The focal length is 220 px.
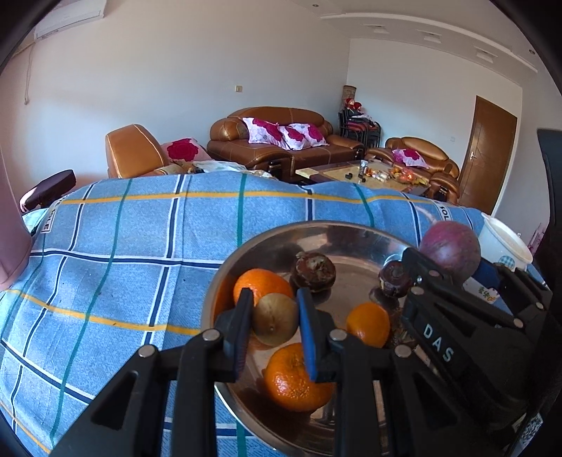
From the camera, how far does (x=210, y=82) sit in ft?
6.28

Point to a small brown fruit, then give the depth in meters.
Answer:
(274, 318), 0.097 meters

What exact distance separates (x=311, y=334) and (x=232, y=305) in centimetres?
9.6

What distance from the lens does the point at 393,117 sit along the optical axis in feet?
9.96

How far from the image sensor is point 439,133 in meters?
2.54

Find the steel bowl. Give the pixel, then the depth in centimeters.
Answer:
(351, 236), 23.3 centimeters

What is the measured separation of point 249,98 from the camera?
2357 millimetres

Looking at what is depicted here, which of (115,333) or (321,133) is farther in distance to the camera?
(321,133)

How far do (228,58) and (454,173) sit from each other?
11.784 feet

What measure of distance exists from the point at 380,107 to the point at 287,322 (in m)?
4.42

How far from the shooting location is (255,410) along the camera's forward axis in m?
0.09

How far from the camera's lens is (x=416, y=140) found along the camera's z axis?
2720mm

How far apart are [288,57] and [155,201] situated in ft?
11.13

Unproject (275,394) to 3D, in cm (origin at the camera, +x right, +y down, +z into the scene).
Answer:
(0.0, 9.0, 10.2)

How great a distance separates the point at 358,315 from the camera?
145 millimetres

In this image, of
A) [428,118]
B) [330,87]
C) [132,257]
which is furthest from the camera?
[330,87]

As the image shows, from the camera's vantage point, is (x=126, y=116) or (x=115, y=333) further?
(x=126, y=116)

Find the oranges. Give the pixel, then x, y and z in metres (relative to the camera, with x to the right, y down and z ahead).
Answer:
[295, 378], at (0.012, 0.077, 0.103)

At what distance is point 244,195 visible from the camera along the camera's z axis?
235mm

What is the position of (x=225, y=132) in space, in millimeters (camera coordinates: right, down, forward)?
(-538, -1190, 2107)
